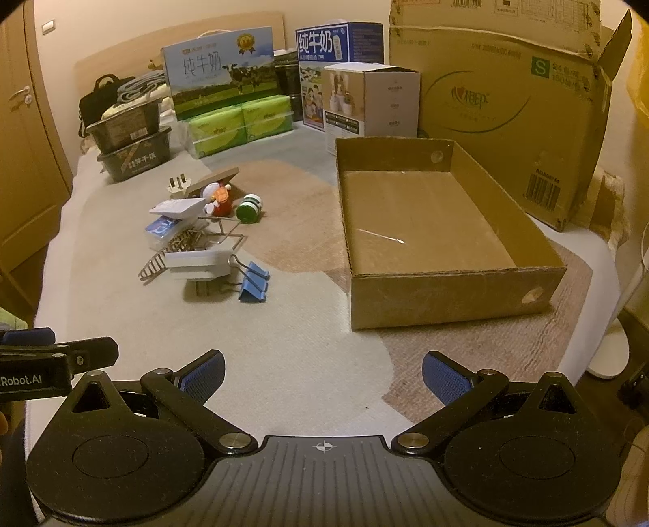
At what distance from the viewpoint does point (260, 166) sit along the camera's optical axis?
1.798ft

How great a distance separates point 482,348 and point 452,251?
0.446ft

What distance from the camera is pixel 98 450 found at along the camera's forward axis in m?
0.043

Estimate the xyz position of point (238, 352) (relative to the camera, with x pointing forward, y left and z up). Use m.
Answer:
(0.260, 0.075, -0.064)

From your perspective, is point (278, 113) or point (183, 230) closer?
point (183, 230)

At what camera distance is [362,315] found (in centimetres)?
25.4

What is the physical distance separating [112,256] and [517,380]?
1.743 ft

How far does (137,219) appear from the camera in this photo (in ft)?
1.476

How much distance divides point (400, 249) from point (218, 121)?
20.41 inches

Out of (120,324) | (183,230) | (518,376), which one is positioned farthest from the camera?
(183,230)

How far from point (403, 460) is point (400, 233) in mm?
339

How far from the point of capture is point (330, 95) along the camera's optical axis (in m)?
0.478

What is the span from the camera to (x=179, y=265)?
0.913 ft

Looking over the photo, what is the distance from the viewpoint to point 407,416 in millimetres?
207

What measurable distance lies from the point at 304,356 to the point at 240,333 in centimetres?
6.7

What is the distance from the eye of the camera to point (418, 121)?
0.497 meters

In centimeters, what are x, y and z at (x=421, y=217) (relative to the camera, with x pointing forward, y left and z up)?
(39.2, -13.4, 8.7)

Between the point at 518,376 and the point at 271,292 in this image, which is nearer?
the point at 518,376

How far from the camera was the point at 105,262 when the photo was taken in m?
0.373

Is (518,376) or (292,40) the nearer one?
(518,376)

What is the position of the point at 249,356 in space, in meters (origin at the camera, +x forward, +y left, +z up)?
(0.257, 0.064, -0.066)

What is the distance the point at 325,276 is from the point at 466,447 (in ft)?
0.902

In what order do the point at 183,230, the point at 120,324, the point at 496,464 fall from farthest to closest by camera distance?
the point at 183,230
the point at 120,324
the point at 496,464
